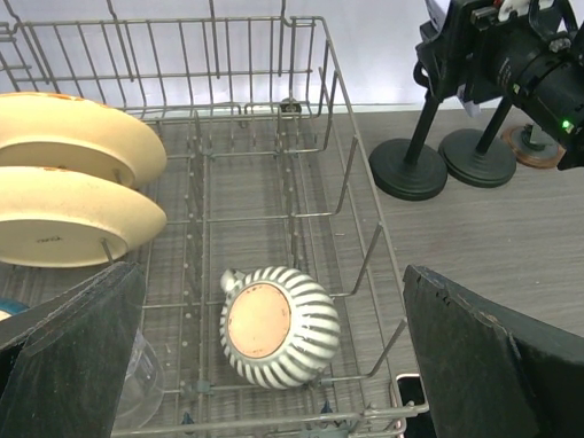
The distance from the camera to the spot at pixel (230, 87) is 66.2 centimeters.
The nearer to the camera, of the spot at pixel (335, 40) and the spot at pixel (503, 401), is the spot at pixel (503, 401).
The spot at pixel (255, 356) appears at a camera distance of 34.8 centimeters.
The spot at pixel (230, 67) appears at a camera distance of 62.9 centimeters.
